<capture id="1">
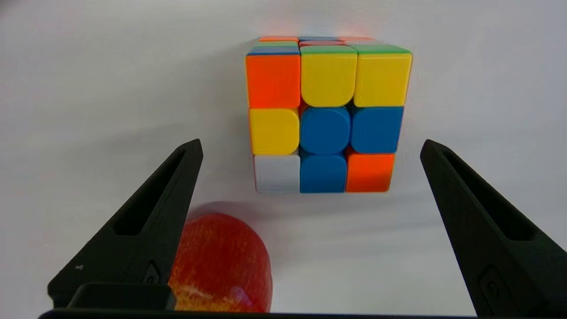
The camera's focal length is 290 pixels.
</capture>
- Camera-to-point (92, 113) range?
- about 0.201 m
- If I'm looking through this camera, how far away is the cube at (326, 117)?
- about 0.134 m
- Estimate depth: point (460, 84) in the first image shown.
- about 0.202 m
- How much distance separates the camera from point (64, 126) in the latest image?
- about 0.204 m
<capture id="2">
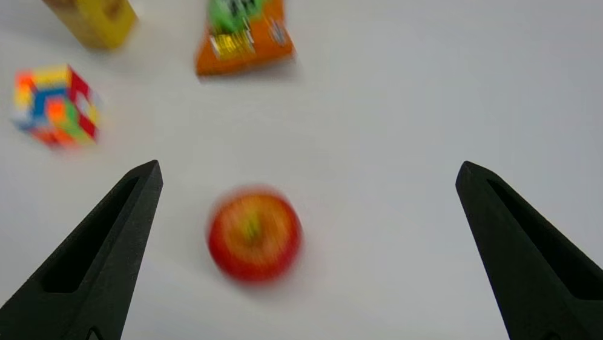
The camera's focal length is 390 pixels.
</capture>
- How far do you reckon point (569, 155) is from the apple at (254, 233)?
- about 0.318 m
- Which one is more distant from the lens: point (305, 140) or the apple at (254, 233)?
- point (305, 140)
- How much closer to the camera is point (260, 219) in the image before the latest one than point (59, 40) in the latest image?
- 0.245 m
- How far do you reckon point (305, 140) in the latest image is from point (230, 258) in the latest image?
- about 0.163 m
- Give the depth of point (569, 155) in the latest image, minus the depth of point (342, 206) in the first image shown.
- 0.159 m
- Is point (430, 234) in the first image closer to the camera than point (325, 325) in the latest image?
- yes
